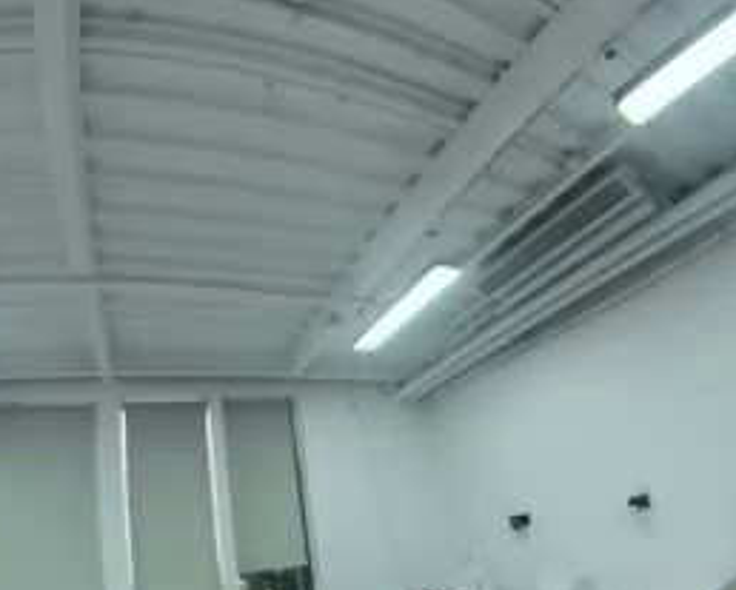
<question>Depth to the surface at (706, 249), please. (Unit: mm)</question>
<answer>roughly 2341mm</answer>
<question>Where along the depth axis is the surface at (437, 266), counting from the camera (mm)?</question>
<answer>roughly 2457mm</answer>
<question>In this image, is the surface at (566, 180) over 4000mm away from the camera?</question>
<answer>no</answer>
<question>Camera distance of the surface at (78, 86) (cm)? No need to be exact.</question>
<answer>roughly 141cm</answer>
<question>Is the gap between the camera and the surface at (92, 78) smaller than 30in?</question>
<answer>no</answer>
